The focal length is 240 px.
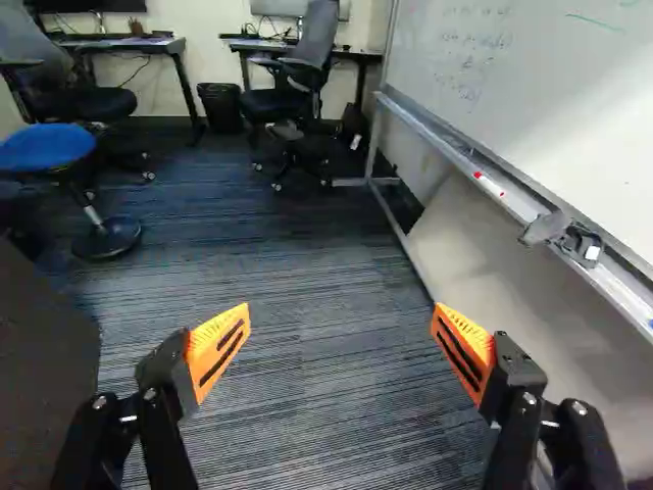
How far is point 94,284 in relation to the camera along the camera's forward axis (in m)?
1.115

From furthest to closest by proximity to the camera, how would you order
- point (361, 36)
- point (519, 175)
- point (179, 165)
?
1. point (361, 36)
2. point (179, 165)
3. point (519, 175)

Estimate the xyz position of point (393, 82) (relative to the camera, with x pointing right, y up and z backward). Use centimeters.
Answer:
(31.0, 91.7, -128.6)

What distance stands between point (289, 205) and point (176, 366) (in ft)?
5.330

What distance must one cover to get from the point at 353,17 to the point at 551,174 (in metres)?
2.596

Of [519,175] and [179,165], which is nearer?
[519,175]

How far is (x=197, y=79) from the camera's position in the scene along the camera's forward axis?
2327 millimetres

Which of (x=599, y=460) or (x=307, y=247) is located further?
(x=307, y=247)

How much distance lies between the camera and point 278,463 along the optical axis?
2.404 feet

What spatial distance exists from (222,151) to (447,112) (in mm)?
1976

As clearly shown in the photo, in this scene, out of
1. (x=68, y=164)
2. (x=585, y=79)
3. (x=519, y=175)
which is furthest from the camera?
(x=68, y=164)

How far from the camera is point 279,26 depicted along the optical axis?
7.034 feet

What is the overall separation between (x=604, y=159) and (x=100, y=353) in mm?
1592

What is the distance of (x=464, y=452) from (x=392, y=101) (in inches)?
59.33

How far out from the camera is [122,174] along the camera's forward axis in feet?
5.908

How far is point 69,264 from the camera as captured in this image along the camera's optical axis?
117.6cm

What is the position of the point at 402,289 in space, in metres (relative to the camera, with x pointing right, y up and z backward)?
(0.344, -0.180, -1.244)

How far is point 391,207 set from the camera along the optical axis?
1727 mm

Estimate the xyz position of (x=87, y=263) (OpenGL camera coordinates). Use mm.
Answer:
(-1236, -48, -1187)

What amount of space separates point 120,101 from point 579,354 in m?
2.449

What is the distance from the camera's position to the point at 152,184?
1740 mm

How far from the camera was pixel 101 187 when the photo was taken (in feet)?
5.436

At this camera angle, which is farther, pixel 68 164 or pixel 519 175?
pixel 68 164
